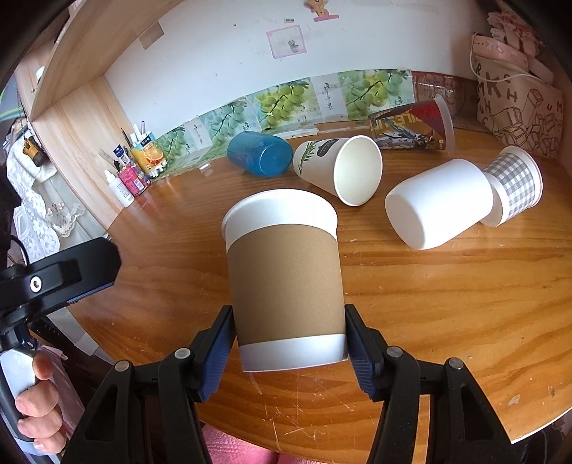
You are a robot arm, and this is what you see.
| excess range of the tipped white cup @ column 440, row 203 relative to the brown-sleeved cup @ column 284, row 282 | 4 centimeters |
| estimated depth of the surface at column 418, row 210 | 13 centimeters |
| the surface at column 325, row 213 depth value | 11 centimeters |
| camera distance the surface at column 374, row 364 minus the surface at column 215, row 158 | -39 centimeters |
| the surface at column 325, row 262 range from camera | 10 centimeters |
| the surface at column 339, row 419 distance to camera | 11 centimeters |
